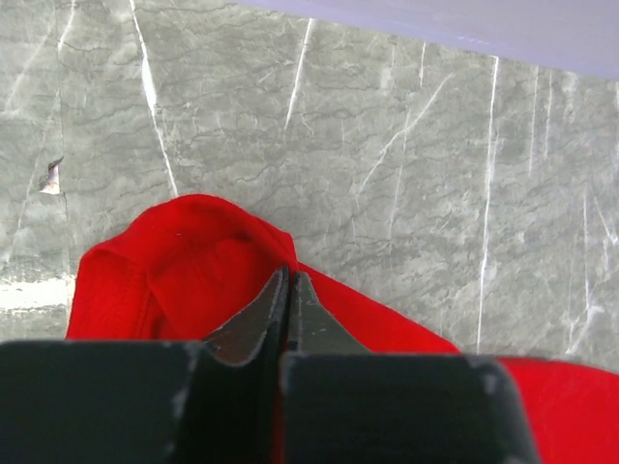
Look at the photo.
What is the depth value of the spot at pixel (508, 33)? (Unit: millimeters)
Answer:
Approximately 275 mm.
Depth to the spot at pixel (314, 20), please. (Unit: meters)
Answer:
Approximately 0.209 m.
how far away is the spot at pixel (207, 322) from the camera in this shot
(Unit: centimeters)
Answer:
Approximately 16.2 cm.
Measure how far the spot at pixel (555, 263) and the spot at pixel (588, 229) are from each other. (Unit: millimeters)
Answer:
Approximately 54 mm.
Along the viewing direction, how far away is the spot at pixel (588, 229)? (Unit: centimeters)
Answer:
Approximately 30.2 cm.
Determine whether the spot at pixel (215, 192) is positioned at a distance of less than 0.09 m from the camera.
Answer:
No.
